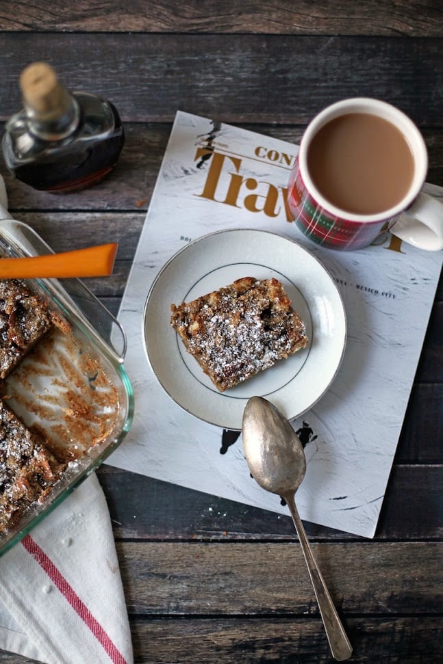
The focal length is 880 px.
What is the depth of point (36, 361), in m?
0.688
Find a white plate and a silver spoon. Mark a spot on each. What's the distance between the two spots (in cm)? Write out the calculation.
White plate: at (220, 273), depth ≈ 67.3 cm
Silver spoon: at (285, 481), depth ≈ 65.3 cm
Offset across the image ≈ 16.3 cm
Depth offset = 67.3 - 65.3 = 2.0 cm
Distance = √(offset across the image² + depth offset²) = √(16.3² + 2.0²) = 16.4 cm
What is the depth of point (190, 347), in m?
0.653
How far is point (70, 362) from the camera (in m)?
0.686
